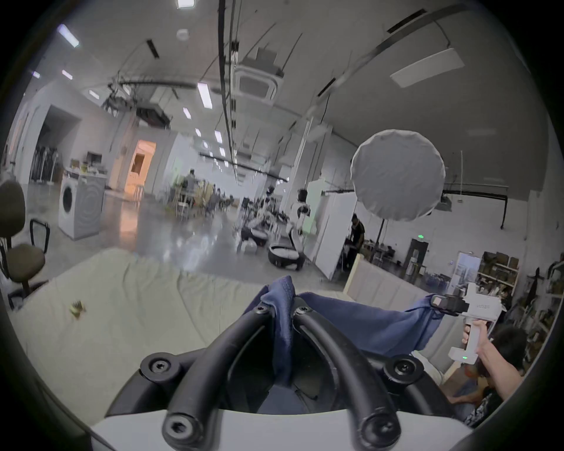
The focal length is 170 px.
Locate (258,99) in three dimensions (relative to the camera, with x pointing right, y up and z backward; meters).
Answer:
(-0.501, 2.734, -2.912)

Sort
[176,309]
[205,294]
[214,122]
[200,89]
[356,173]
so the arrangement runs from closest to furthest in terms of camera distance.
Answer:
[176,309] → [205,294] → [356,173] → [200,89] → [214,122]

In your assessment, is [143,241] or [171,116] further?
[171,116]

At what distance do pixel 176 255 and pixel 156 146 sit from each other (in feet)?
18.887

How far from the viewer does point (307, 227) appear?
4171 millimetres

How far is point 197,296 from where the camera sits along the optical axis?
0.792m

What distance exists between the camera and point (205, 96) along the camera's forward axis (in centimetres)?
312.8

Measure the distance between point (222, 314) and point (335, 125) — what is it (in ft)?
22.492

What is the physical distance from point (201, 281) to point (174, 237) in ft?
9.175

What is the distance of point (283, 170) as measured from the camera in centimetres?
759.9

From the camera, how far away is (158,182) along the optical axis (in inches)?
212.61

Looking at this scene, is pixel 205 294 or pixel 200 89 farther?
pixel 200 89

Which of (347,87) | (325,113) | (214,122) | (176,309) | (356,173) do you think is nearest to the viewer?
(176,309)

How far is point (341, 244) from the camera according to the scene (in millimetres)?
3043

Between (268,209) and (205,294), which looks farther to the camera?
(268,209)

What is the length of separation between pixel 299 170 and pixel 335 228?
11.294ft

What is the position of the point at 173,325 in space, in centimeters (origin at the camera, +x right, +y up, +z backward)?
(-45.2, -41.3, -51.7)

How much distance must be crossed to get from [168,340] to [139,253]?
2217 mm

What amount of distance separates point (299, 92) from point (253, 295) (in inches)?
233.53

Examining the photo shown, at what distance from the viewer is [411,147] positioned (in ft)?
2.987

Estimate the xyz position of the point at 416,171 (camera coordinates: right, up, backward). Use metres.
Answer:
(1.051, 0.427, -0.994)

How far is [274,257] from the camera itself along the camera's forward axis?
10.346ft

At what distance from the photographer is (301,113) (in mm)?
5537
